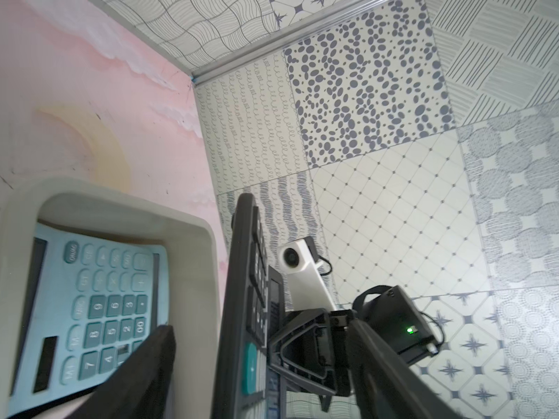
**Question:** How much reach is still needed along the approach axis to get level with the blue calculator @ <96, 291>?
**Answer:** 99 mm.

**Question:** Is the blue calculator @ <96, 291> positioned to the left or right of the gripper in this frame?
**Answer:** Left.

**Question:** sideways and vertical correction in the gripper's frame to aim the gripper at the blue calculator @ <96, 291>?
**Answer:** Left by 154 mm, then down by 80 mm.

